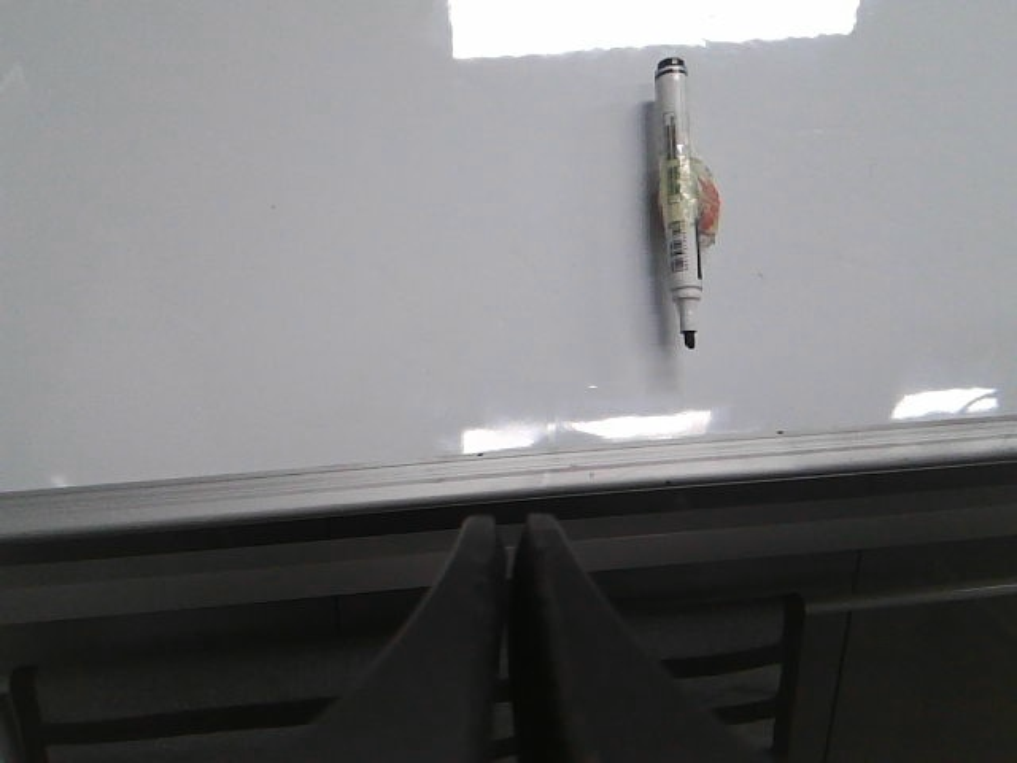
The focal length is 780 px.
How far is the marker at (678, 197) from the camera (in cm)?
36.8
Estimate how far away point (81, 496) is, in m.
0.317
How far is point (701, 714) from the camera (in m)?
0.068
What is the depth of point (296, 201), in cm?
35.0
